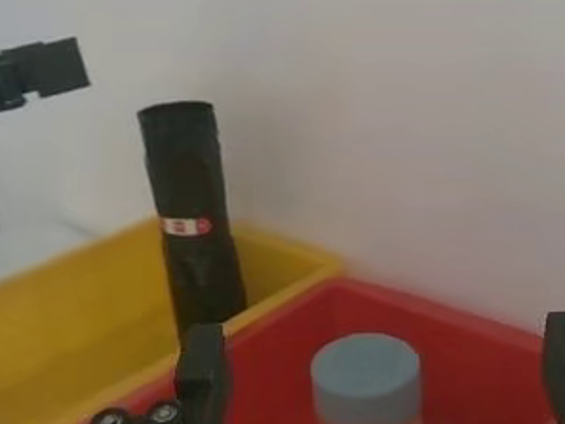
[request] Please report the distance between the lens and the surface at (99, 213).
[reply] It's about 70.2 cm away.
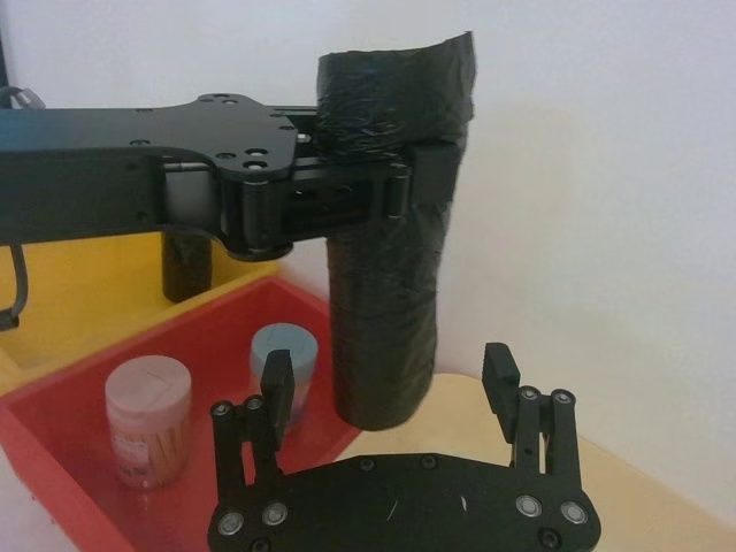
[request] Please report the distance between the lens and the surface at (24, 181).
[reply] It's about 10.1 cm away.
